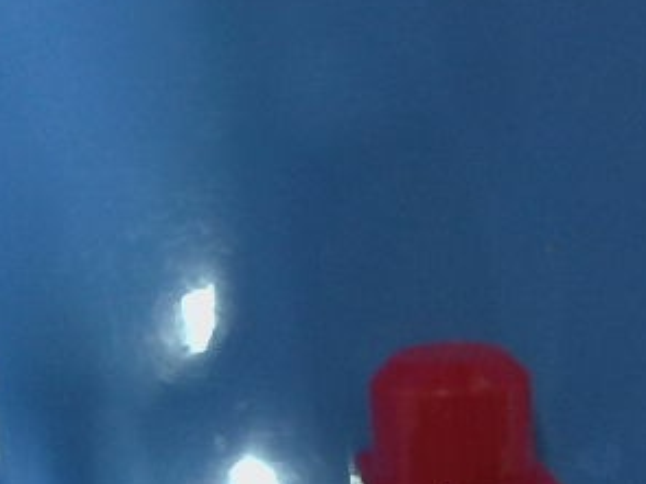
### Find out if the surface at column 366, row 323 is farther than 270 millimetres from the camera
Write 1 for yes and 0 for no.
0

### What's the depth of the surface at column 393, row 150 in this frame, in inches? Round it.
Looks like 7 inches.

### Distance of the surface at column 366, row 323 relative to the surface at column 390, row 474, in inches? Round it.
My estimate is 1 inch.

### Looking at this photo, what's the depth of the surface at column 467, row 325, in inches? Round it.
The surface at column 467, row 325 sits about 7 inches away.

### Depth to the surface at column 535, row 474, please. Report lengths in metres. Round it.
It's about 0.17 metres away.

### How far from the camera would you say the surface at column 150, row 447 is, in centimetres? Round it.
The depth is 18 centimetres.

